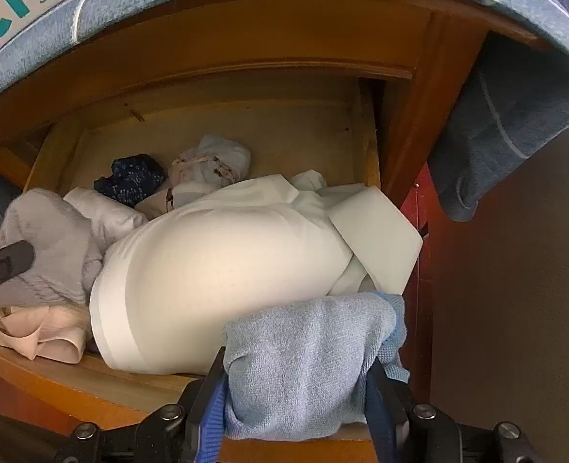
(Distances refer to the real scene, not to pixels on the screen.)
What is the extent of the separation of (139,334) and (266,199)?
0.378 ft

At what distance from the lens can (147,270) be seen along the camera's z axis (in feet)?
0.532

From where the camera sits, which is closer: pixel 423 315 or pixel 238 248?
pixel 238 248

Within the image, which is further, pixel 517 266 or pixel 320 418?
pixel 517 266

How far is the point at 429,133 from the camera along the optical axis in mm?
185

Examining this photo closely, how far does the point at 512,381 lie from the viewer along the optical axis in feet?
0.565

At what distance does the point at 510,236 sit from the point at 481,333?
106 millimetres

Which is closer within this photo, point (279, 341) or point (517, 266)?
point (279, 341)

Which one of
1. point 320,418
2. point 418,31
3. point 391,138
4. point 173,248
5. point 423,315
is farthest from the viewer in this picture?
point 423,315

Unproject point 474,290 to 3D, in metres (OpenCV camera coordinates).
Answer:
(0.206, 0.057, 0.273)

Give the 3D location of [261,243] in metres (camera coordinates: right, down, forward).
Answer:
(-0.012, 0.006, 0.159)

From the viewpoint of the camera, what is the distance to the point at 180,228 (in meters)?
0.168

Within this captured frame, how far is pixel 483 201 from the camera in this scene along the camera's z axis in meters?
0.262

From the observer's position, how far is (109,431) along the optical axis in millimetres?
62

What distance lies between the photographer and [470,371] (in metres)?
0.251

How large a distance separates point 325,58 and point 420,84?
0.057 metres

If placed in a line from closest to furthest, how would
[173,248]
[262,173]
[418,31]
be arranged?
[418,31], [173,248], [262,173]

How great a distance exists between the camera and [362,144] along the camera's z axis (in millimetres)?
228

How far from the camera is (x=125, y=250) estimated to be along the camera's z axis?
177 millimetres

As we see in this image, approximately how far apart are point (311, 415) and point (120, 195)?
0.892 ft

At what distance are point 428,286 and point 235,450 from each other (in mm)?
497

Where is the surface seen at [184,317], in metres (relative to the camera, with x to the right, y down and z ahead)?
(-0.055, 0.045, 0.150)
